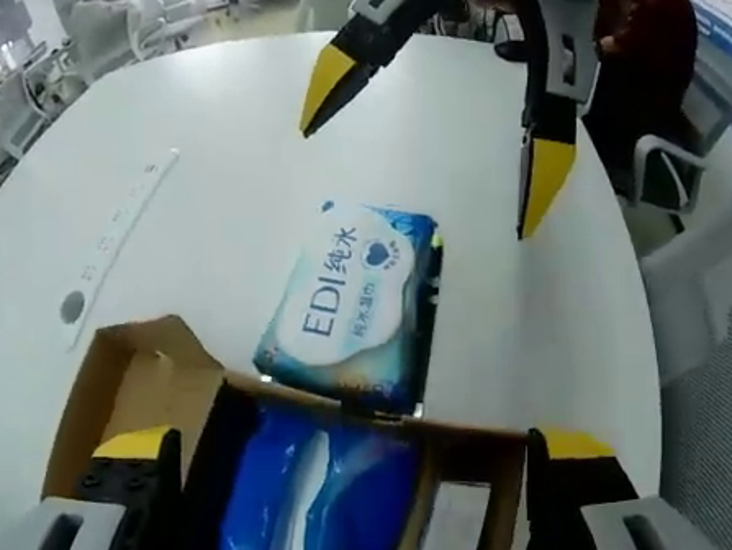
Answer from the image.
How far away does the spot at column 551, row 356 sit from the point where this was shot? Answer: Roughly 24.8cm.
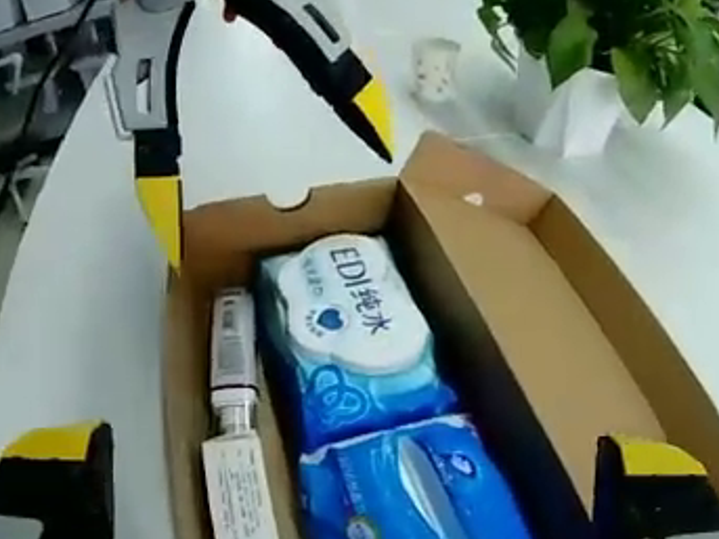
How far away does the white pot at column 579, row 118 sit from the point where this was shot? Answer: Roughly 46.1cm.
